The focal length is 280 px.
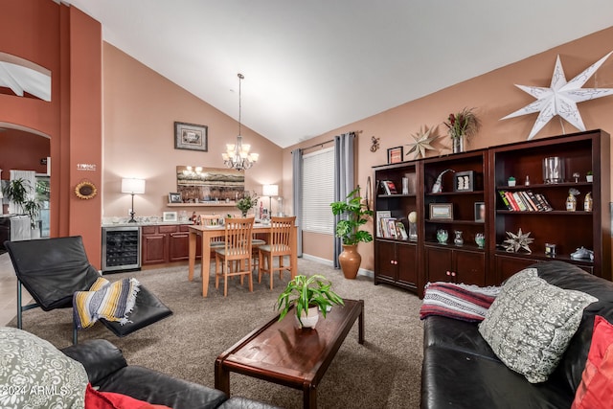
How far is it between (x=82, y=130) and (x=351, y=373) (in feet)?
16.4

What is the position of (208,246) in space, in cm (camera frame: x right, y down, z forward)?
(-127, 54, 361)

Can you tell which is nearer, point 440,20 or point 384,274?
point 440,20

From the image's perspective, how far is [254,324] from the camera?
2.75 m

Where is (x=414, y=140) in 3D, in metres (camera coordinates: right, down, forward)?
(1.51, -0.90, 3.92)

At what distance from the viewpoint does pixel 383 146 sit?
4.38 meters

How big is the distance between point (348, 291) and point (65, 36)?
18.9 ft

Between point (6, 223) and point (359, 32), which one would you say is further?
point (6, 223)

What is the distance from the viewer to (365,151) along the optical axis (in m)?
4.70

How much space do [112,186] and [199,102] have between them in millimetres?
2410

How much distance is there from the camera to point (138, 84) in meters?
5.40

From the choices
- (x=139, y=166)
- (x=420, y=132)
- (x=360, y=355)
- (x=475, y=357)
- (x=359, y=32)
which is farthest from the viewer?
(x=139, y=166)

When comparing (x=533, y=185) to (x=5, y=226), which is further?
(x=5, y=226)

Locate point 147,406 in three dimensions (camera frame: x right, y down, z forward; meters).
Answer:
(-0.42, 0.53, 0.74)

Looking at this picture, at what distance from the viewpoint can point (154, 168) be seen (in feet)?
18.2

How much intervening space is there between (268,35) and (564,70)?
319 centimetres

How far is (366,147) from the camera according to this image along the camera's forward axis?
15.4 feet

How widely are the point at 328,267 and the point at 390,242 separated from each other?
5.36 ft

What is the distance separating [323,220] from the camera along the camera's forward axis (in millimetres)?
5680

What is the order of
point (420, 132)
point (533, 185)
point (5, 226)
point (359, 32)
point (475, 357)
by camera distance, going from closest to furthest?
point (475, 357) < point (533, 185) < point (359, 32) < point (420, 132) < point (5, 226)

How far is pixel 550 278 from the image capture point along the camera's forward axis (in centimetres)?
161

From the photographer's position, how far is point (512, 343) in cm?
132

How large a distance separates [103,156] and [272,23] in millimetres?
3939
